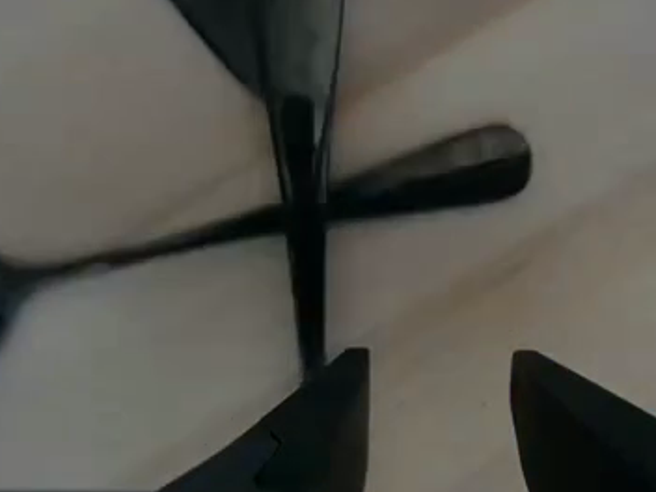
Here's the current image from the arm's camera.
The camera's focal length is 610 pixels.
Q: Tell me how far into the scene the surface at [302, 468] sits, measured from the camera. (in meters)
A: Its depth is about 0.063 m.
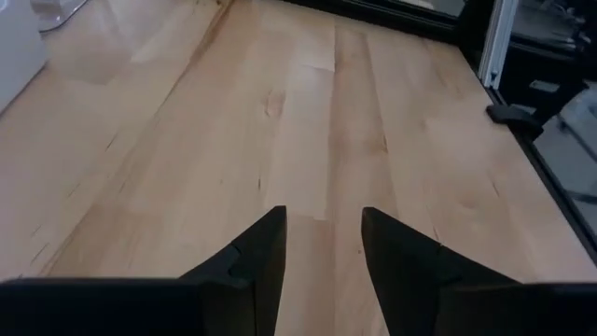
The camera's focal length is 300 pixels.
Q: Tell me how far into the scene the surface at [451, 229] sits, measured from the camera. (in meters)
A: Its depth is about 0.208 m.
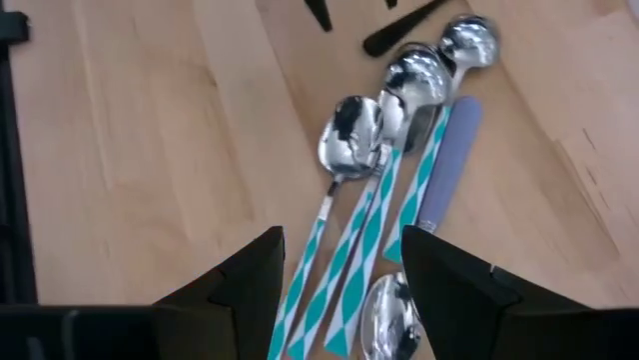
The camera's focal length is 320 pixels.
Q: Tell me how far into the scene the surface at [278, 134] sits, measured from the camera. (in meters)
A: Its depth is about 0.214 m.
